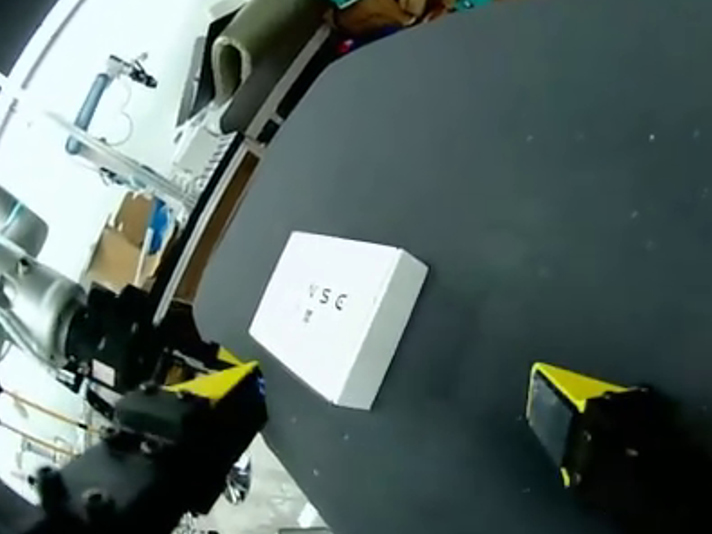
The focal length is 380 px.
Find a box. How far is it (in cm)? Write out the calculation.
Location: (336, 314)
Edge pixels: (304, 382), (363, 242)
Span in the image = √((363 − 304)² + (382 − 242)²) = 152 px
Real span ≈ 14.8 cm
Distance from the camera = focal length × real span ÷ span in the image = 380 × 14.8 ÷ 152 = 37.0 cm
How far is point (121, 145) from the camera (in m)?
2.44
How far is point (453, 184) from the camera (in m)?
0.38
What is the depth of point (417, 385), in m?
0.29
